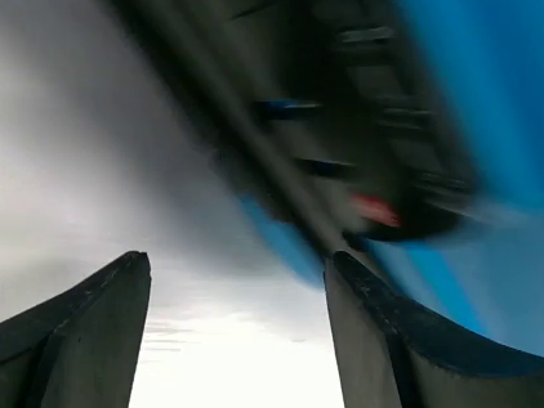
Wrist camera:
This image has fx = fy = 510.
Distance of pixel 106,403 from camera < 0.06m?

No

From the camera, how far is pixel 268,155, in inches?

Roughly 7.3in

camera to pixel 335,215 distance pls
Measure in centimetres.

Roughly 18.7cm

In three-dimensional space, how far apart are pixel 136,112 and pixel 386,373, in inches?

Roughly 7.4in

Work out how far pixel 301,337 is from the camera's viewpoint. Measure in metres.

Roughly 0.300m

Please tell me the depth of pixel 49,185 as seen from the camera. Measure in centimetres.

Roughly 21.3cm

